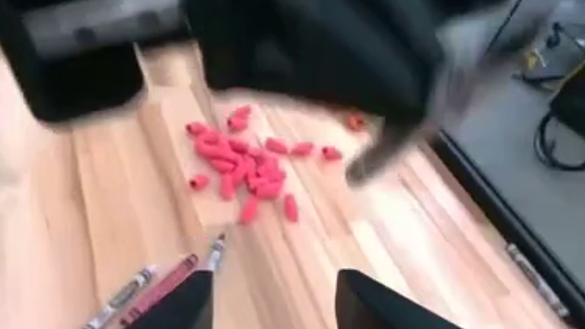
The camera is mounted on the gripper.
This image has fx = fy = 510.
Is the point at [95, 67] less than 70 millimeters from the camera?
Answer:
no
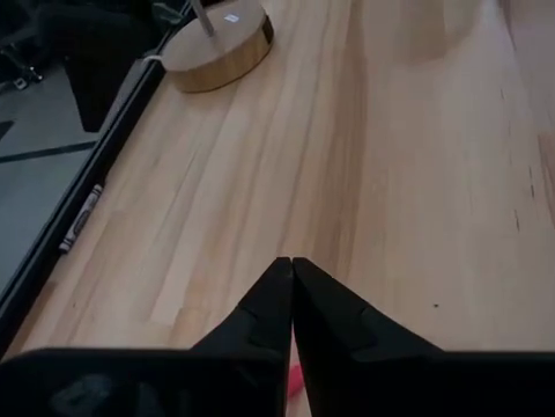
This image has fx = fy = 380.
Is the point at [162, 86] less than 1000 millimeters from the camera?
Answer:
yes
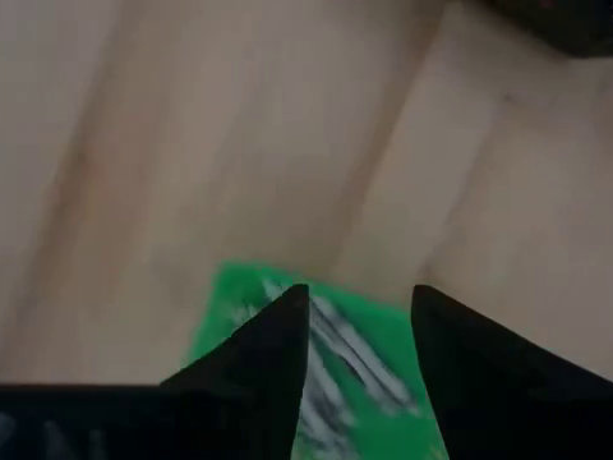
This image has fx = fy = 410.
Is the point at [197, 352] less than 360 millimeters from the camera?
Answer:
yes
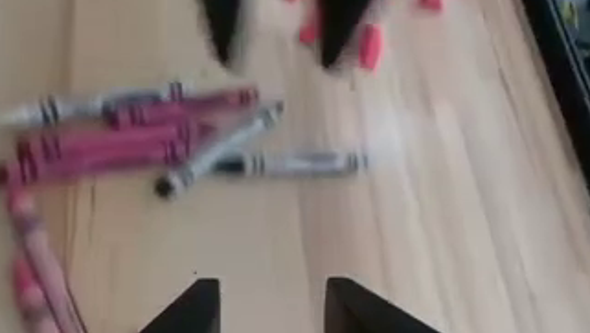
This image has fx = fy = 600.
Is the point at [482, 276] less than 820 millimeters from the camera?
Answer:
yes
